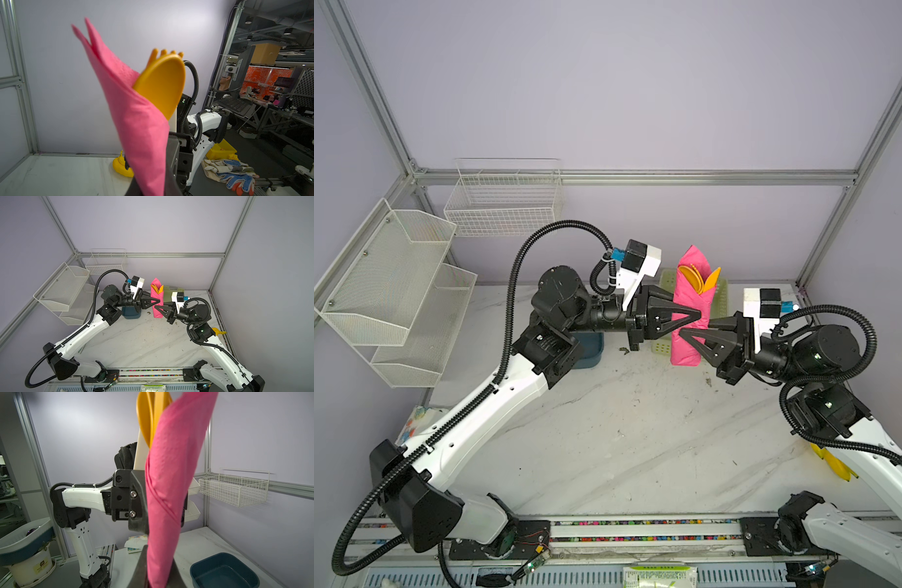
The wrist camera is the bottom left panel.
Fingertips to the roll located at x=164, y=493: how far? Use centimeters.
6.3cm
